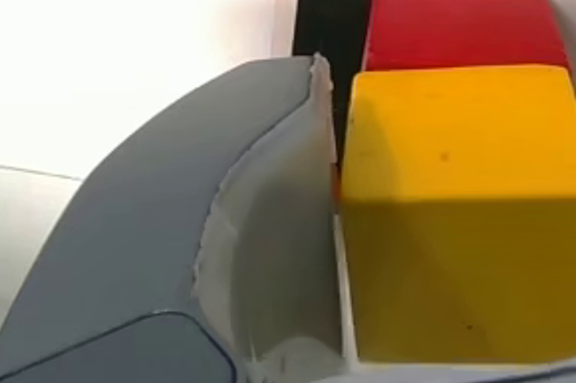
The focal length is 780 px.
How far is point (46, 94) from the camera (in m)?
0.211
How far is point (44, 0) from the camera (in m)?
0.195
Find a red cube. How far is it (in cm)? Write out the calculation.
Position in the image: (463, 24)
Edge pixels: (370, 23), (559, 23)
Size in the image = 559 - 370 = 189 px
Real size ≈ 4.0 cm
Depth = focal length × real size / size in the image = 780 × 4.0 / 189 = 16.5 cm
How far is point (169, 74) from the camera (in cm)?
20.4
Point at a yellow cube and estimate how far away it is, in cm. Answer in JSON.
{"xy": [471, 209], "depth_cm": 11.8}
